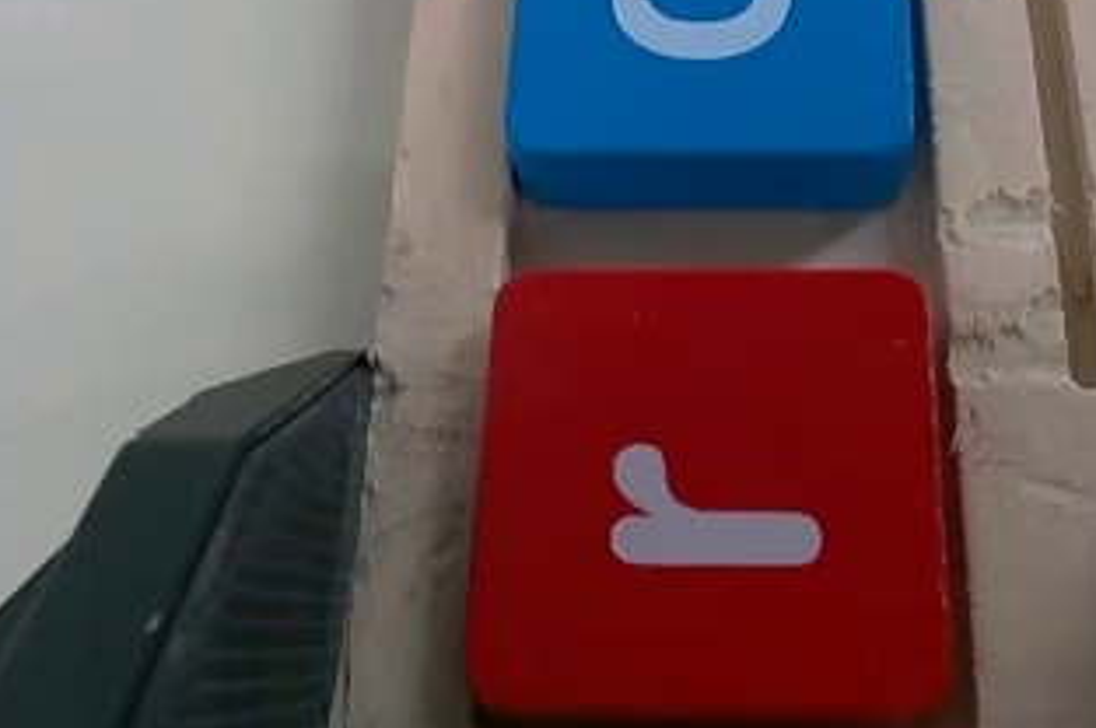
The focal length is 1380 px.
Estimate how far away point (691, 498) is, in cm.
9.0
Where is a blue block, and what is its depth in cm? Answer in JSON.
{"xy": [716, 29], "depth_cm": 10.4}
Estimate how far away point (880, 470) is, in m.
0.090
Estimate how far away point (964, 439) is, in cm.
9.6
